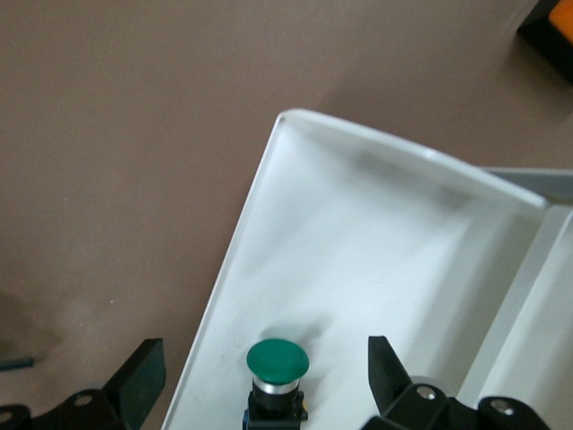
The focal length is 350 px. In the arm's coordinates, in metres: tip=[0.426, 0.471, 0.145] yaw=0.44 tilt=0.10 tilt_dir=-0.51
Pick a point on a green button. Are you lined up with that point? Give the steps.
Green button: pixel (277, 360)
Spot straight below the gripper: (265, 291)
Offset right in the picture ~ 0.006 m
Offset up in the picture ~ -0.036 m
Picture right, in the arm's axes = (cos(yaw), sin(yaw)) = (cos(0.44), sin(0.44)) = (0.905, 0.426)
Picture up, in the arm's axes = (-sin(yaw), cos(yaw)) = (-0.426, 0.905)
Move = offset right * picture right + offset up * picture up = 0.006 * (0.905, 0.426) + (-0.036) * (-0.426, 0.905) = (0.021, -0.030) m
Target = tip + move = (0.426, 0.471) + (0.021, -0.030) = (0.447, 0.441) m
Distance to move = sqrt(0.021**2 + (-0.030)**2) = 0.037 m
Lined up (within 0.02 m)? 0.037 >= 0.02, so no
